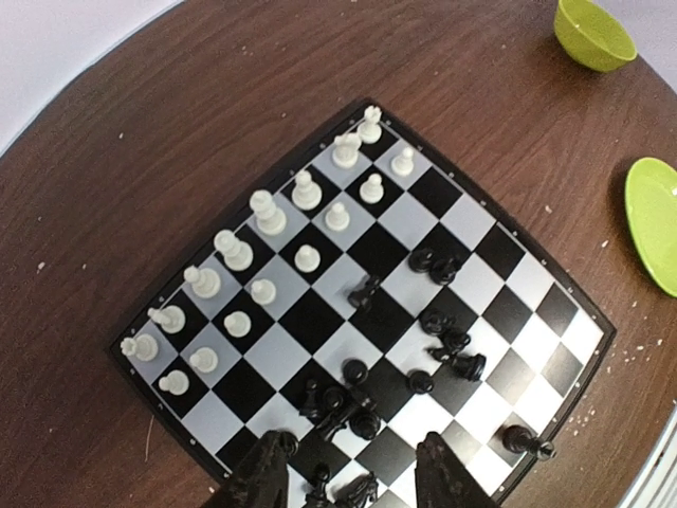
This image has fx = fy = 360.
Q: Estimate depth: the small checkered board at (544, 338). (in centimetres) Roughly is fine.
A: 23
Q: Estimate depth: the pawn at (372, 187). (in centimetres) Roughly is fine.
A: 23
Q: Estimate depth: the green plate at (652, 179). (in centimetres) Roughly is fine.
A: 28
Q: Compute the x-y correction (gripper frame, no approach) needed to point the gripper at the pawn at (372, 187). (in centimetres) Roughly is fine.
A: 1 right, then 4 up
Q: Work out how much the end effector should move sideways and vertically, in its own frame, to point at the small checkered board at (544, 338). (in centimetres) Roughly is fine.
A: 14 right, then 6 down
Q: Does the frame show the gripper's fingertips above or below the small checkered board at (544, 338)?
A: below
